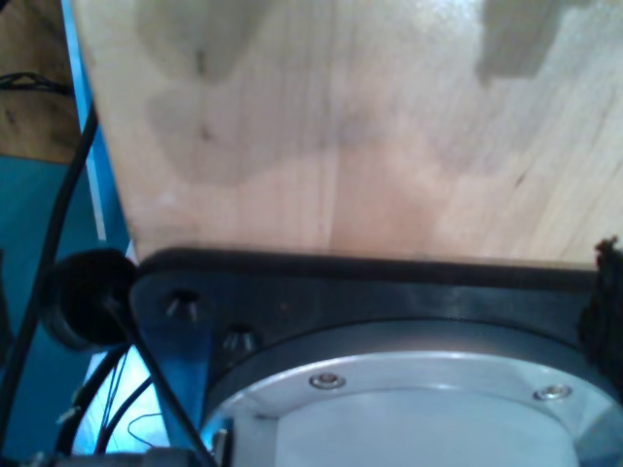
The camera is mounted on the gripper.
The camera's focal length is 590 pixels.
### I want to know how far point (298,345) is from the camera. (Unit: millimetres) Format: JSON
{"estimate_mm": 136}

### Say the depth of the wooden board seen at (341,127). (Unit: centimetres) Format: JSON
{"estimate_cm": 10.9}

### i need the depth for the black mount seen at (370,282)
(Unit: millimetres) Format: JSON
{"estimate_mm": 134}

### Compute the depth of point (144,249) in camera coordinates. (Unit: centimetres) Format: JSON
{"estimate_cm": 13.6}

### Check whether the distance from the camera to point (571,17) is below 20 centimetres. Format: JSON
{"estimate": true}

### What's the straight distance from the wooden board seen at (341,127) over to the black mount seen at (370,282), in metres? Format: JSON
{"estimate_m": 0.040}

